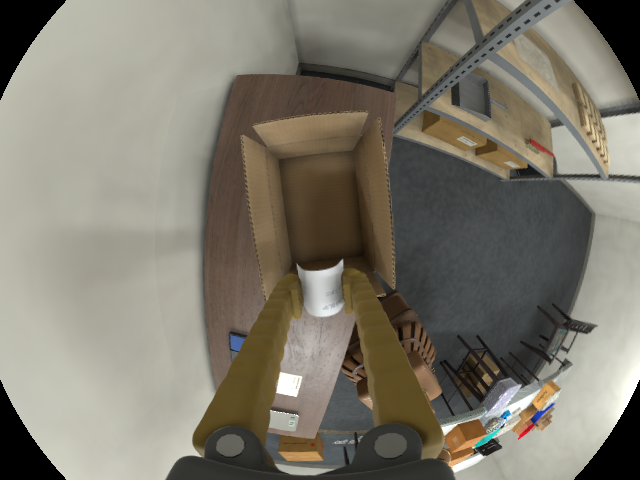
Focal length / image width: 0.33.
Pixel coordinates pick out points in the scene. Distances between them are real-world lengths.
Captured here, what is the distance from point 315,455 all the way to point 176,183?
2844mm

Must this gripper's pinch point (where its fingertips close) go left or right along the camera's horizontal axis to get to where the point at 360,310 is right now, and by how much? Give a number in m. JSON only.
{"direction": "right", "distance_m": 0.026}

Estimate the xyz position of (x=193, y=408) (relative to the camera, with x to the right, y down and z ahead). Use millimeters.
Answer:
(-427, 568, 455)

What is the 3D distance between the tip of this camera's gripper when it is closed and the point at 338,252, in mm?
294

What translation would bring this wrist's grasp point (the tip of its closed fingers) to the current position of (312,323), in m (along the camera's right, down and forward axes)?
(-0.023, 0.180, 0.333)

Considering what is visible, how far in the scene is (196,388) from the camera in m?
0.497

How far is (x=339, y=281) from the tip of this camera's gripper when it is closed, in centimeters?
2.2

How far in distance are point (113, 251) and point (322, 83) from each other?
58.4 centimetres

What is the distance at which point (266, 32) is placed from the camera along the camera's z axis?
1.619ft

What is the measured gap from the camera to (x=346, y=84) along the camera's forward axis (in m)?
0.441

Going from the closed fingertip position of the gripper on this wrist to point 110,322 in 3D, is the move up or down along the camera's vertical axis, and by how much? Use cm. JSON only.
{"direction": "down", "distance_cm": 8.2}

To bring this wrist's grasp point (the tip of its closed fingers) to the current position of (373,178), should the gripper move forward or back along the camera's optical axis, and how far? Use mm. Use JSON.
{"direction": "forward", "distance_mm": 107}

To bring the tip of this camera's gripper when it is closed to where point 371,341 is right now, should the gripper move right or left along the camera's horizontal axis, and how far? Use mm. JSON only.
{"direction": "right", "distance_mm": 24}

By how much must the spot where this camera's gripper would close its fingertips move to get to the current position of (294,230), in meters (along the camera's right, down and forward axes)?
(-0.064, -0.078, 0.281)

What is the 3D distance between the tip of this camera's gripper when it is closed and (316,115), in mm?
237

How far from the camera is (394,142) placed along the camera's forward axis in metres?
1.226

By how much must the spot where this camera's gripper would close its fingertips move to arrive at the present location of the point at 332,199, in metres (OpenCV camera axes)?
(0.027, -0.151, 0.266)

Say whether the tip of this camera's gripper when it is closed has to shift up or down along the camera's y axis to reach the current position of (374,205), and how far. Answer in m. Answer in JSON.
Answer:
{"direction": "up", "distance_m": 0.115}

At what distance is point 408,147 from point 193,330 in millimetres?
1500

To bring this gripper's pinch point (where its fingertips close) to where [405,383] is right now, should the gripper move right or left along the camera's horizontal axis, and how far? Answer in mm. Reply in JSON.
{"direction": "right", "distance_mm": 30}
